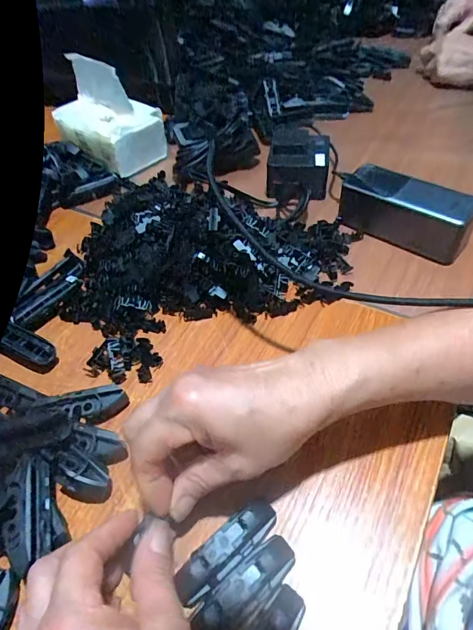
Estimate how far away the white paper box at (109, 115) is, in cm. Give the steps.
Opposite edges: (66, 54), (164, 159)
Real size ≈ 19.4 cm
Size in the image = √((164 − 66)² + (159 − 54)²) = 144 px
Focal length ≈ 410 px
Distance = focal length × real size / size in the image = 410 × 19.4 / 144 = 55.2 cm
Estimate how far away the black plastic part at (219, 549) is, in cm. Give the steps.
Opposite edges: (177, 594), (271, 506)
Real size ≈ 7.9 cm
Size in the image = √((271 − 177)² + (594 − 506)²) = 129 px
Distance = focal length × real size / size in the image = 410 × 7.9 / 129 = 25.1 cm
